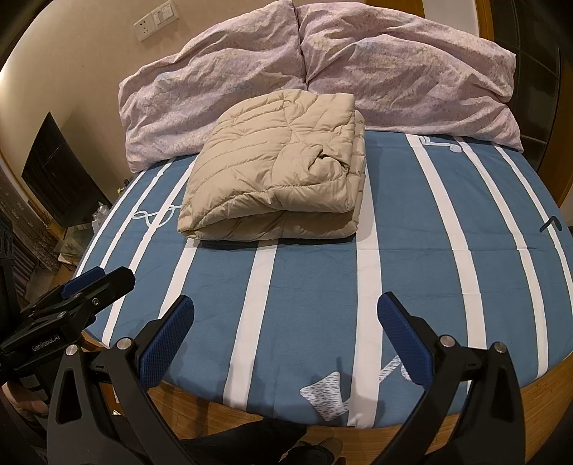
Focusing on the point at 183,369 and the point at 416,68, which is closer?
the point at 183,369

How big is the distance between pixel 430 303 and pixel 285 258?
18.7 centimetres

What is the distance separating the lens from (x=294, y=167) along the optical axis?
24.5 cm

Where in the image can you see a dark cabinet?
(54, 172)

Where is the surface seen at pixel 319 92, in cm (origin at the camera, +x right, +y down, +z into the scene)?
(7.7, -32.8, 43.6)

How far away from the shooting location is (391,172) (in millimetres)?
338

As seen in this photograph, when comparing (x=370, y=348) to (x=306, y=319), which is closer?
(x=370, y=348)

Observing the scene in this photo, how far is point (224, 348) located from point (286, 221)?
172 millimetres

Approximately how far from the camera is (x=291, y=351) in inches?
8.11

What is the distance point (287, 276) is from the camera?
0.264 m

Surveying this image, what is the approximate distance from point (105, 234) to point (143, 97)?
42.1 centimetres

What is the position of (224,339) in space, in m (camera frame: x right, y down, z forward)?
(-0.072, 0.124, 0.228)

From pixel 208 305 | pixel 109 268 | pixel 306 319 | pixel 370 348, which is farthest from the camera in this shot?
pixel 109 268

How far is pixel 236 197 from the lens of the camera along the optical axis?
25.0 cm

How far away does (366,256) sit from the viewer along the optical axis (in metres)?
0.255

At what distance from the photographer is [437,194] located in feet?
0.937

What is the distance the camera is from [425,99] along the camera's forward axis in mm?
334

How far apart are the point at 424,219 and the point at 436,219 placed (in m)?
0.020
